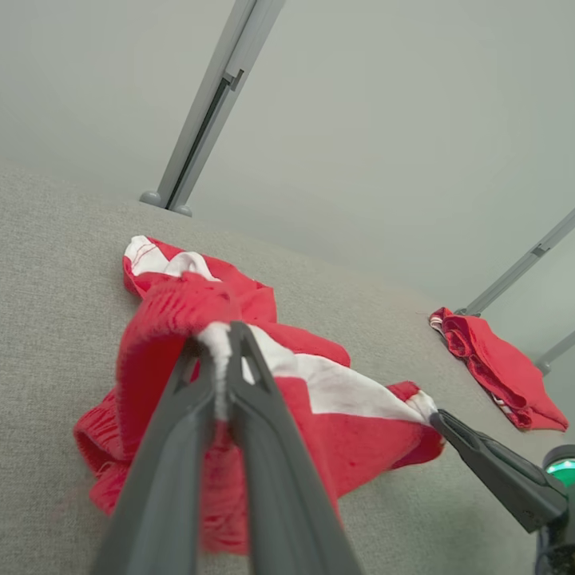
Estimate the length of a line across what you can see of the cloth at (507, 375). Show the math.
True size: about 19.9 cm
Edges: (454, 314), (554, 429)
Size in the image = sqrt((554 - 454)^2 + (429 - 314)^2) = 152 px
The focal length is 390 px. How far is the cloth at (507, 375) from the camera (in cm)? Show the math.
Distance from the camera = focal length * true size / size in the image = 390 * 19.9 / 152 = 51.1 cm
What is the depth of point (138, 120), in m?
0.680
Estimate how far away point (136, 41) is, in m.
0.598
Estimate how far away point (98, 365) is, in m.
0.243
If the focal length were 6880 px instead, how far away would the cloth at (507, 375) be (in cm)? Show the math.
Distance from the camera = focal length * true size / size in the image = 6880 * 19.9 / 152 = 900.7 cm
